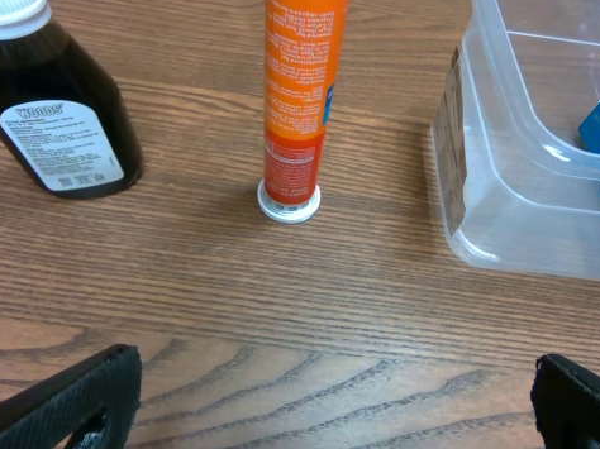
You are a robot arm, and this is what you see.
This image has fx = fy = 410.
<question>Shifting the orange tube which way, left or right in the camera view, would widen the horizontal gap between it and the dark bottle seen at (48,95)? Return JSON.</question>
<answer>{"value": "right"}</answer>
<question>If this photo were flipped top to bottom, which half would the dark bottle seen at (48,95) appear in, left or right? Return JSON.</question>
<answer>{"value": "left"}</answer>
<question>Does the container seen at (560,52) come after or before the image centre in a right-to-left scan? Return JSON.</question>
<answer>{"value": "before"}</answer>
